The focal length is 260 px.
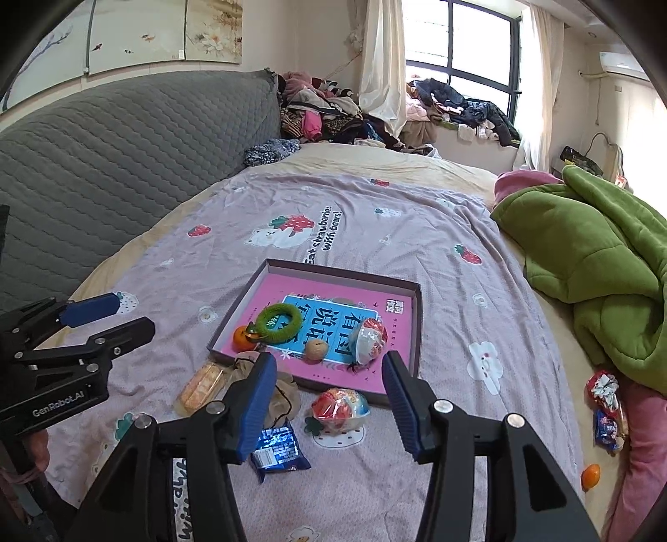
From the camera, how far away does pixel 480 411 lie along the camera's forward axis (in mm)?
283

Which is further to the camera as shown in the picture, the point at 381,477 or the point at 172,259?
the point at 172,259

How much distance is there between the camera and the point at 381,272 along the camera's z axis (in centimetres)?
51.1

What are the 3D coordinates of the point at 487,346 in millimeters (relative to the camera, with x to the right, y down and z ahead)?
(265, 92, 367)

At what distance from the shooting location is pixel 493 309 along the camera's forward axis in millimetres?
426

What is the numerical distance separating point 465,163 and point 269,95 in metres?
2.06

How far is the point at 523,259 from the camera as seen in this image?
0.55m

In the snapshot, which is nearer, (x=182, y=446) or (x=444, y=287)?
(x=182, y=446)

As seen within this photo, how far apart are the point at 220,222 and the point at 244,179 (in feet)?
1.21

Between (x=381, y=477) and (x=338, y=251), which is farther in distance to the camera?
(x=338, y=251)

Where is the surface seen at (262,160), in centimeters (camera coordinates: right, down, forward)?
(-35.3, -67.6, 116.5)

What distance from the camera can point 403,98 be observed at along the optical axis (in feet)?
5.96

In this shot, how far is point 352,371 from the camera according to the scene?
1.151 feet

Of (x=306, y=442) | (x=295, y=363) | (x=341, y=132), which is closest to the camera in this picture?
(x=306, y=442)

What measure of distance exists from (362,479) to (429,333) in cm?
25.4

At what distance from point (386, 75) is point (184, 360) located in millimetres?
2573

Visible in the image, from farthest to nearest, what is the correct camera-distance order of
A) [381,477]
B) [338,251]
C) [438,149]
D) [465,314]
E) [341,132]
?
[438,149], [341,132], [338,251], [465,314], [381,477]

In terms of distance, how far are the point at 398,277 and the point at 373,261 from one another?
0.221ft

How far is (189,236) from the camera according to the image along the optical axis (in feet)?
2.00

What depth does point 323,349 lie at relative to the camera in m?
0.35

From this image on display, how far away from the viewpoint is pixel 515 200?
575 millimetres

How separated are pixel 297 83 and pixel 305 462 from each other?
7.051 feet

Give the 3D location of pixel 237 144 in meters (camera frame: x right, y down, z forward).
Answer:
(-0.484, -0.767, 1.110)
